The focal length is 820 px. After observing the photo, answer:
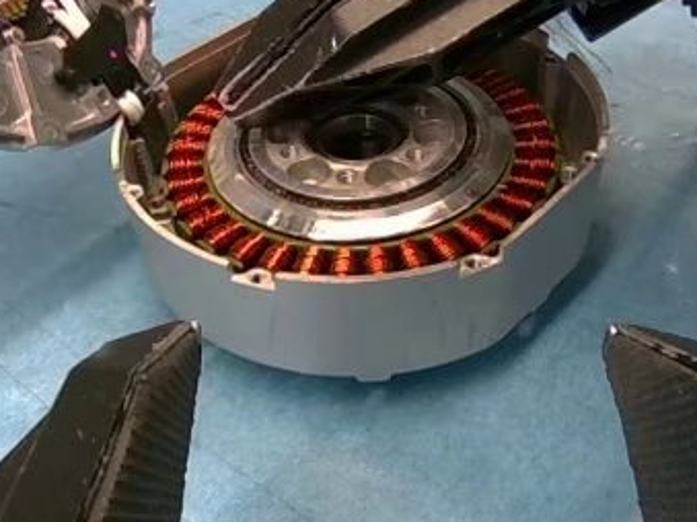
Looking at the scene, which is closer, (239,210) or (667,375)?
(667,375)

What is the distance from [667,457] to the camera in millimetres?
95

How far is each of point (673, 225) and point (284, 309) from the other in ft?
0.33

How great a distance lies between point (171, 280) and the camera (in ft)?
0.47

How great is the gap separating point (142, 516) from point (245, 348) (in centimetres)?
6.6

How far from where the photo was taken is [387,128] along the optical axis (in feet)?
0.53

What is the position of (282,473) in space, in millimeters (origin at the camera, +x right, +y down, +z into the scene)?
(-12, 38, 142)

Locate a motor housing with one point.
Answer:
[367,216]

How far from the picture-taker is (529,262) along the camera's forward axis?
0.451 feet

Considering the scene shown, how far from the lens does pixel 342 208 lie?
0.14 meters

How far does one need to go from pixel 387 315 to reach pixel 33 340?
79mm

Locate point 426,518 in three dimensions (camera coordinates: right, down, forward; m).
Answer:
(0.013, 0.043, 0.135)

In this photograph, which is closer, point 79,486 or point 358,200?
point 79,486

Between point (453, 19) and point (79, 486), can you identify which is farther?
point (453, 19)

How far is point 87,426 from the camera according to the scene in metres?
0.07

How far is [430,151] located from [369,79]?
18 mm

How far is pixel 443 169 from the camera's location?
150 millimetres

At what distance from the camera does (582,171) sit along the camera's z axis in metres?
0.14
